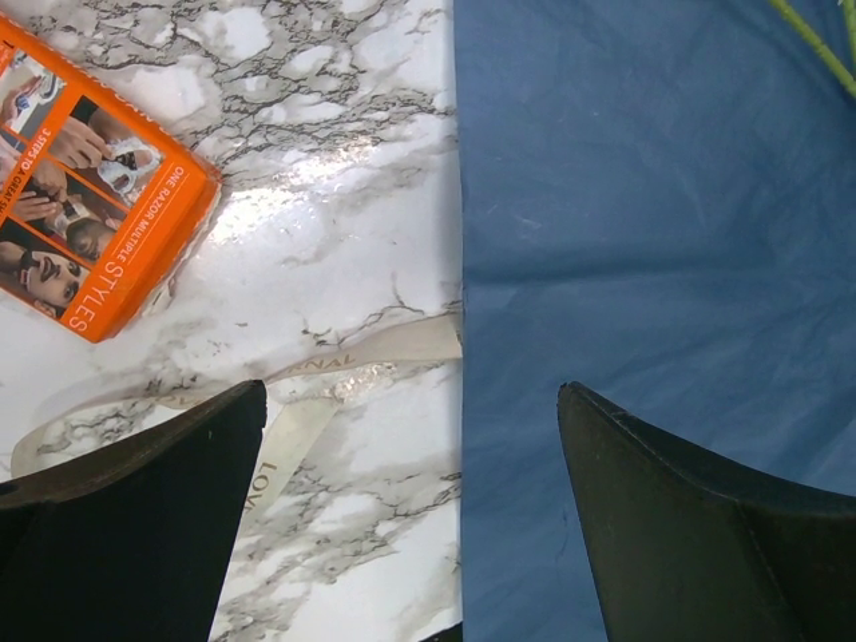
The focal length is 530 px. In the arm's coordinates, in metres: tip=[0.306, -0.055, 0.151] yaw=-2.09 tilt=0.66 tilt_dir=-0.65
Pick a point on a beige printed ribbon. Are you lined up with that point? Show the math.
Beige printed ribbon: at (430, 340)
Spot straight below the gripper: (394, 306)
Error right in the image ≈ 0.019 m
Error up in the image ≈ -0.019 m
Image right, in the arm's axes = (cos(yaw), sin(yaw)) = (cos(-2.09), sin(-2.09)) = (-0.496, -0.868)
Image up, in the arm's axes = (-sin(yaw), cos(yaw)) = (0.868, -0.496)
Move = error right × image right + error up × image up = 0.019 × (-0.496, -0.868) + (-0.019) × (0.868, -0.496) = (-0.026, -0.007) m
Target = tip + move = (0.306, -0.055) + (-0.026, -0.007) = (0.280, -0.062) m
Length of the move = √((-0.026)² + (-0.007)²) = 0.027 m
Lined up (within 0.02 m)? 0.027 ≥ 0.02, so no
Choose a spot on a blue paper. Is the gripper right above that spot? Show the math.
Blue paper: at (658, 150)
Spot straight below the gripper: (394, 306)
Error right in the image ≈ 0.139 m
Error up in the image ≈ 0.081 m
Image right, in the arm's axes = (cos(yaw), sin(yaw)) = (cos(-2.09), sin(-2.09)) = (-0.496, -0.868)
Image up, in the arm's axes = (-sin(yaw), cos(yaw)) = (0.868, -0.496)
Move = error right × image right + error up × image up = 0.139 × (-0.496, -0.868) + 0.081 × (0.868, -0.496) = (0.001, -0.161) m
Target = tip + move = (0.306, -0.055) + (0.001, -0.161) = (0.307, -0.216) m
Length of the move = √(0.001² + (-0.161)²) = 0.161 m
Lined up (within 0.02 m)? 0.161 ≥ 0.02, so no
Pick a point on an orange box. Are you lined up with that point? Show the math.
Orange box: at (104, 201)
Spot straight below the gripper: (394, 306)
Error right in the image ≈ -0.128 m
Error up in the image ≈ 0.055 m
Image right, in the arm's axes = (cos(yaw), sin(yaw)) = (cos(-2.09), sin(-2.09)) = (-0.496, -0.868)
Image up, in the arm's axes = (-sin(yaw), cos(yaw)) = (0.868, -0.496)
Move = error right × image right + error up × image up = -0.128 × (-0.496, -0.868) + 0.055 × (0.868, -0.496) = (0.111, 0.084) m
Target = tip + move = (0.306, -0.055) + (0.111, 0.084) = (0.417, 0.029) m
Length of the move = √(0.111² + 0.084²) = 0.139 m
Lined up (within 0.02 m)? 0.139 ≥ 0.02, so no
